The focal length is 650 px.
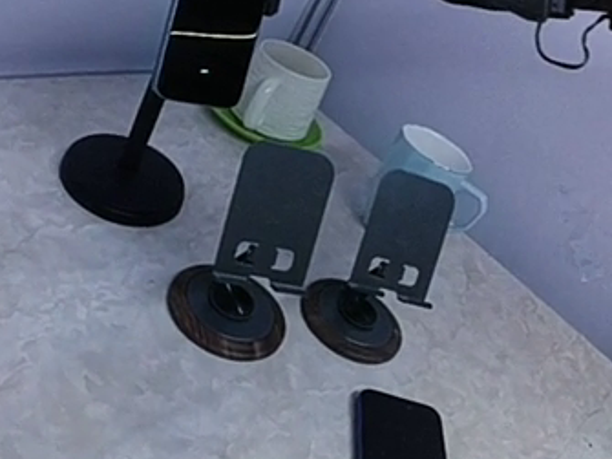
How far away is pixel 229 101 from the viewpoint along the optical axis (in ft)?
1.489

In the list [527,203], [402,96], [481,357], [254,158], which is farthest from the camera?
[402,96]

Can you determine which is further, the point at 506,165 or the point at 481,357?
the point at 506,165

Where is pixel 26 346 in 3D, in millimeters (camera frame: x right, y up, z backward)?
(-175, -75, -376)

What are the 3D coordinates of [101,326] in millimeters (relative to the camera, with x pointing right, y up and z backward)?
(-138, -66, -419)

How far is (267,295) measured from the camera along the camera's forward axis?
1.700ft

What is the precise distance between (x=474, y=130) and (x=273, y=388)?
524 mm

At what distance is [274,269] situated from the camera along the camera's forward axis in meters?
0.449

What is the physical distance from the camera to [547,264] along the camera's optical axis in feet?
2.664

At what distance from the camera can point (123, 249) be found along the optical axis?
1.604ft

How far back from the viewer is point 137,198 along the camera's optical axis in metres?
0.524

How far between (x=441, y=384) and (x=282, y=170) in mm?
241

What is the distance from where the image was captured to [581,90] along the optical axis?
2.424 feet

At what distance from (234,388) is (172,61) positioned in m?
0.225

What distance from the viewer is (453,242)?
75.8 cm

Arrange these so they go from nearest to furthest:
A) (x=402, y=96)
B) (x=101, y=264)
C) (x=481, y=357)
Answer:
(x=101, y=264) → (x=481, y=357) → (x=402, y=96)

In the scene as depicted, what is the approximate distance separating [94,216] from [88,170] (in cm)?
4.5

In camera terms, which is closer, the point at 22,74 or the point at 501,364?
the point at 501,364

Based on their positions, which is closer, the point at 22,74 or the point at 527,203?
the point at 22,74

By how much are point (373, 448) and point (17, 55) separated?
519 millimetres

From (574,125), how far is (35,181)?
622 millimetres

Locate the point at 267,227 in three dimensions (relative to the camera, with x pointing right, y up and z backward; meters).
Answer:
(-0.026, 0.001, -0.437)

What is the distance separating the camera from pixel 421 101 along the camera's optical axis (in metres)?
0.877
